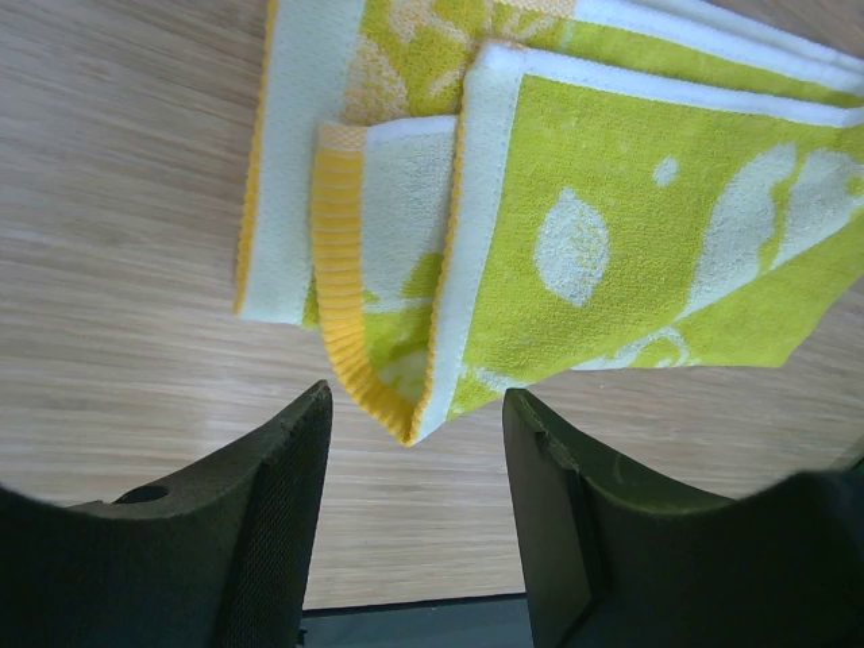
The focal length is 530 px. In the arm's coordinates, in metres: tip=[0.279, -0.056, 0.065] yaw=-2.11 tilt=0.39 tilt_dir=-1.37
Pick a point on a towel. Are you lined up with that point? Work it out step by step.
Towel: at (370, 61)
Where the gripper would land: (391, 323)
Offset right in the picture ~ -0.001 m
Offset up in the picture ~ 0.079 m
Picture right, in the arm's axes = (cos(yaw), sin(yaw)) = (cos(-2.11), sin(-2.11)) = (-0.513, -0.858)
Picture up, in the arm's axes = (-sin(yaw), cos(yaw)) = (0.858, -0.513)
Move = offset right * picture right + offset up * picture up = -0.001 * (-0.513, -0.858) + 0.079 * (0.858, -0.513) = (0.068, -0.040) m
Goal = tip + move = (0.279, -0.056) + (0.068, -0.040) = (0.347, -0.096) m
Distance to move = sqrt(0.068**2 + (-0.040)**2) = 0.079 m
Lined up (within 0.02 m)? 0.079 >= 0.02, so no
